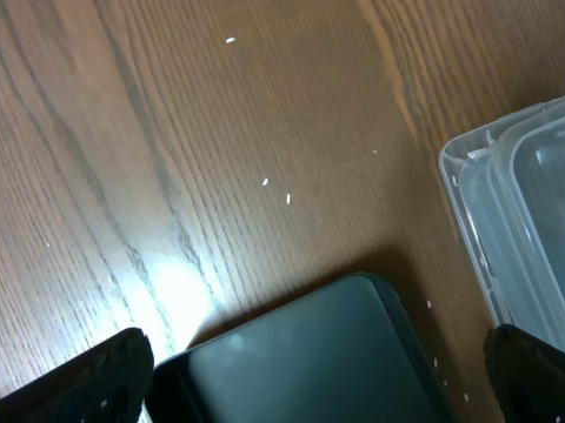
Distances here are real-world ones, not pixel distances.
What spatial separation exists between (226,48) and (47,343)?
0.27 m

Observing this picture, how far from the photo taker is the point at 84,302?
12.21 inches

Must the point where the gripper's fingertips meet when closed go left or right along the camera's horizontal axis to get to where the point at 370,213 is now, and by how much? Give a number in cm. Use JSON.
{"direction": "right", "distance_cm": 6.0}

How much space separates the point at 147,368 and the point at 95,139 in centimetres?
25.3

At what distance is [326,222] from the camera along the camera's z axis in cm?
29.3

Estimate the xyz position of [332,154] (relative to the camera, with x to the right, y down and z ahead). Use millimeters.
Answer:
(39, -44, 292)

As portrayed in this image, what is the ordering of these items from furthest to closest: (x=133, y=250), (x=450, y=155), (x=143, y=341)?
(x=133, y=250), (x=450, y=155), (x=143, y=341)

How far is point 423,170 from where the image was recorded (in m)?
0.29

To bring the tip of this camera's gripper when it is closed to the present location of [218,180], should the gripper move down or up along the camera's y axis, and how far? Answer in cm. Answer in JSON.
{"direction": "up", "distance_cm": 5.8}

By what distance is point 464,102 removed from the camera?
11.13 inches

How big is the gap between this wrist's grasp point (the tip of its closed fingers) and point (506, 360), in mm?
44

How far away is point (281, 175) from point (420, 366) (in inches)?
7.18

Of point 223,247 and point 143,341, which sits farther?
point 223,247

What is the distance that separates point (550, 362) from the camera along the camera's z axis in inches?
2.56

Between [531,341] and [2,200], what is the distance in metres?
0.36

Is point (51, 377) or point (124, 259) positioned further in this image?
point (124, 259)

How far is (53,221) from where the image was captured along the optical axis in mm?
311

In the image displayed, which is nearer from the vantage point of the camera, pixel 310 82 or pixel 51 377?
pixel 51 377

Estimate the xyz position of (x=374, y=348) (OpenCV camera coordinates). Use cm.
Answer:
(7.2, 10.6, 28.9)

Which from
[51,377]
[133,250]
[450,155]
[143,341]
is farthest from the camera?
[133,250]

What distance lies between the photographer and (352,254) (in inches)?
11.47

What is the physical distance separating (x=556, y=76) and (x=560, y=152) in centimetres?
6.0

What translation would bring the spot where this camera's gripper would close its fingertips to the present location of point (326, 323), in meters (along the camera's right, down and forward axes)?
(0.027, 0.052, 0.197)

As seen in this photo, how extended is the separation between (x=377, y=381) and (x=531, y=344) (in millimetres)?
243

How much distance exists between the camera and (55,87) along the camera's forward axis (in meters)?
0.31

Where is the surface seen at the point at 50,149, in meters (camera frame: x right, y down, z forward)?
(-0.179, -0.048, 0.310)

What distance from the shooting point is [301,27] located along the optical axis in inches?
11.51
